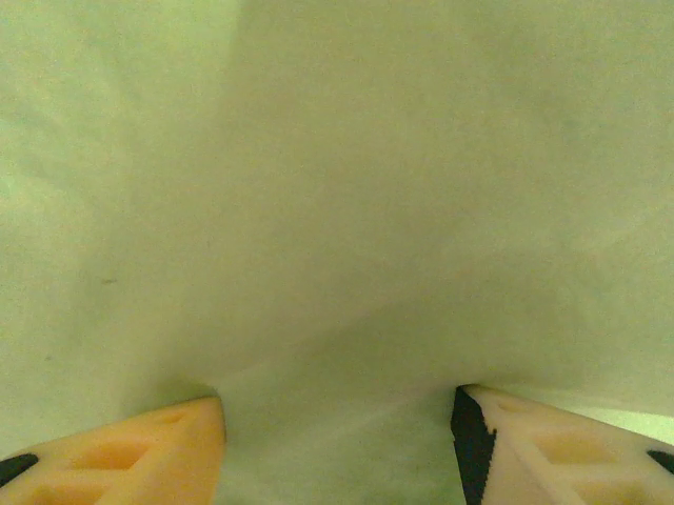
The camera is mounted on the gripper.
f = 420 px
Prompt: So how far away from us is the surface at [47, 132] in this picture? Answer in metres. Roughly is fine.
Response: 0.07

Prompt: I need the depth offset of the surface at [347, 326] relative to the surface at [568, 31], please. Answer in metres. Roughly is fine.
Response: 0.02

Prompt: How far is the surface at [139, 210] from the surface at [568, 31]? Answer in metres. Roughly is fine.
Response: 0.08

